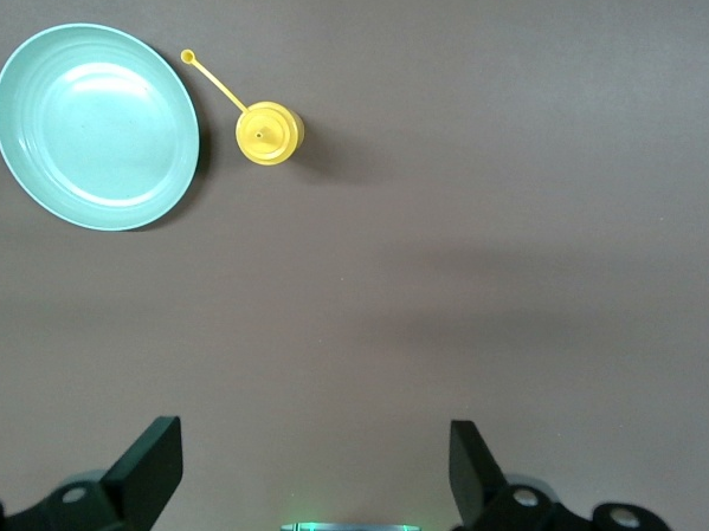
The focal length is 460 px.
Distance from camera: which is greater, the yellow squeeze bottle at pixel (266, 133) or the surface at (329, 54)? Reply in plain English. -> It's the surface at (329, 54).
What's the distance to the surface at (645, 169) from the camera position? Reply in plain English. -> Maybe 0.517 metres.
Looking at this photo, is the surface at (606, 471) or the surface at (146, 334) farther from where the picture was taken? Reply in plain English. -> The farther one is the surface at (606, 471).
What distance separates the surface at (329, 54) from the yellow squeeze bottle at pixel (266, 133)? Reply in plain English. -> It's about 0.174 metres.
What is the depth value of the surface at (607, 364)? Reply in plain English. -> Roughly 0.585 metres from the viewpoint.
Is the surface at (223, 505) out past 0.4 metres from the camera? -> Yes
Distance between the surface at (146, 334) and the surface at (606, 471) please
Reply in plain English. -> 0.636 metres
